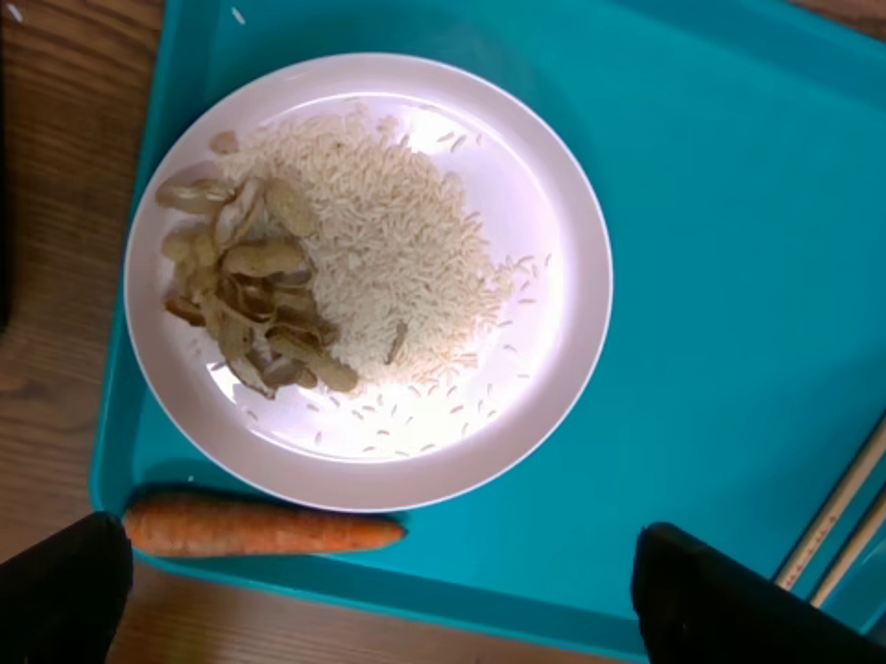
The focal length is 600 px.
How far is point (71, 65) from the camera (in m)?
0.21
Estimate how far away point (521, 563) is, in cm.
31.2
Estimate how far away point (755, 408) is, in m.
0.28
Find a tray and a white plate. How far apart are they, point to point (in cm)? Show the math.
Tray: at (770, 137), depth ~ 23.1 cm
White plate: at (392, 450), depth ~ 27.4 cm
Offset in the image plane ~ 19.6 cm
Depth offset = 27.4 - 23.1 = 4.3 cm
Distance = sqrt(offset in the image plane**2 + depth offset**2) = sqrt(19.6**2 + 4.3**2) = 20.1 cm
